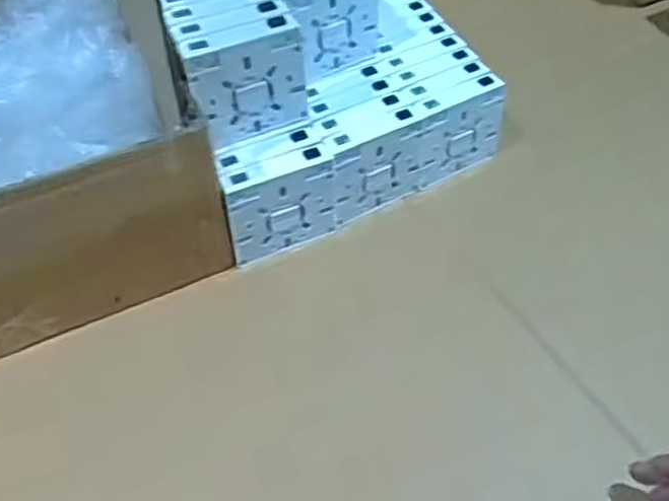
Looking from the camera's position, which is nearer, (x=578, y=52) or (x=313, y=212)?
(x=313, y=212)

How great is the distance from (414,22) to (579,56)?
297 mm

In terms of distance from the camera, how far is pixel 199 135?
48.3 cm

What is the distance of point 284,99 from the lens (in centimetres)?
55.3

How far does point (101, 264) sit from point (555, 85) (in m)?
0.621

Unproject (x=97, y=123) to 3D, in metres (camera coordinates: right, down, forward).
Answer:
(-0.178, -0.097, 0.564)

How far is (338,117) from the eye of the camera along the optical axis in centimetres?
58.0

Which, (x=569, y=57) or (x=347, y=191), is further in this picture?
(x=569, y=57)

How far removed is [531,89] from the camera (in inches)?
36.46

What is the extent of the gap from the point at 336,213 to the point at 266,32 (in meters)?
0.163

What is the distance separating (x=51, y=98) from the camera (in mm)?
579

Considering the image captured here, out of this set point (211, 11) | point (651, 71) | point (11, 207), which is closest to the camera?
point (11, 207)

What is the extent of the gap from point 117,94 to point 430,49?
0.267 metres

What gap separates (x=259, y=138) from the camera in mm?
565

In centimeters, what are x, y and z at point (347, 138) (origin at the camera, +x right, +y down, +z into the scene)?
(1.0, -8.8, 56.4)

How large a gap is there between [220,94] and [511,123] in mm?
547

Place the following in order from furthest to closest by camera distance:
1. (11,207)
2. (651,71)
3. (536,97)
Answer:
(536,97) → (651,71) → (11,207)

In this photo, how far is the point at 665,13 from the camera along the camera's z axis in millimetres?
773

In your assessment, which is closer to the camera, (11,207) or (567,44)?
(11,207)

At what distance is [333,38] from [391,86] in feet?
0.206

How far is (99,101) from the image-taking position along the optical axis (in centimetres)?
58.0

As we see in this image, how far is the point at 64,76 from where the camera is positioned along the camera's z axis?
0.596m

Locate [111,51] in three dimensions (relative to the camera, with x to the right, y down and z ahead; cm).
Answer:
(-18.3, -16.5, 60.9)
